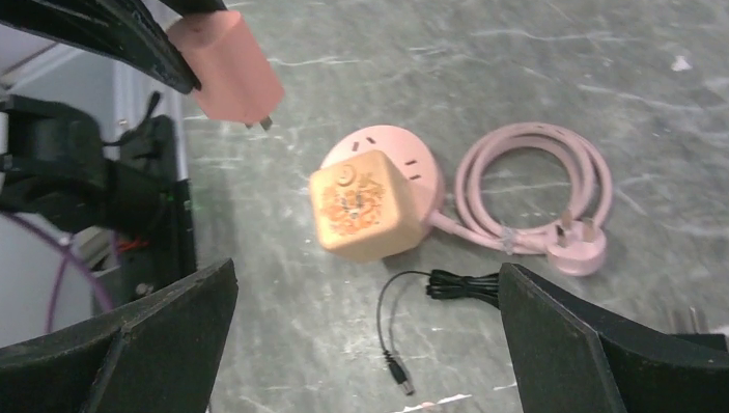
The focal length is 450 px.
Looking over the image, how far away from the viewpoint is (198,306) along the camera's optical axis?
12.3cm

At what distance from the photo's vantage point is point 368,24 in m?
0.434

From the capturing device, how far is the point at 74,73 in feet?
1.947

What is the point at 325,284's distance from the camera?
374mm

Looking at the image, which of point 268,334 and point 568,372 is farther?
point 268,334

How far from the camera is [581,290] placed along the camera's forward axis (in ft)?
0.982

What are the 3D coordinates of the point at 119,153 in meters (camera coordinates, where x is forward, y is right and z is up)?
(0.499, -0.264, 0.058)

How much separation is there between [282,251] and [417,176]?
14.1 cm

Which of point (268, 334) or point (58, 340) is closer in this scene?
point (58, 340)

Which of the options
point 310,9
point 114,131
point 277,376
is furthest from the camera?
point 114,131

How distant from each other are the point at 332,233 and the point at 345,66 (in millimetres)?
209

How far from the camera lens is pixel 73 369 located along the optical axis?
0.074m

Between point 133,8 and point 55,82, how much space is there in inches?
21.24

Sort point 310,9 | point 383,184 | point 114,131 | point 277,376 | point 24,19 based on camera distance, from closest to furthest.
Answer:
point 24,19, point 383,184, point 277,376, point 310,9, point 114,131

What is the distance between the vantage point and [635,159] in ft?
1.014

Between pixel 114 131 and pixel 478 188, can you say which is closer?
pixel 478 188

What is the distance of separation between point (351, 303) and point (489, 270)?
11.3 cm

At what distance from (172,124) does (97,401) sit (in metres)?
0.458

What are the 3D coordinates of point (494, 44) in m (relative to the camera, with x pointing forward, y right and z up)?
(0.377, 0.110, 0.137)

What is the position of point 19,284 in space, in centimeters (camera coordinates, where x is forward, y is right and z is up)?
(51.5, -38.5, -8.8)

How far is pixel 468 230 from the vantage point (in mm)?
327

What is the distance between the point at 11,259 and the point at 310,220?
388mm

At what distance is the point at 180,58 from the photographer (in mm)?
195
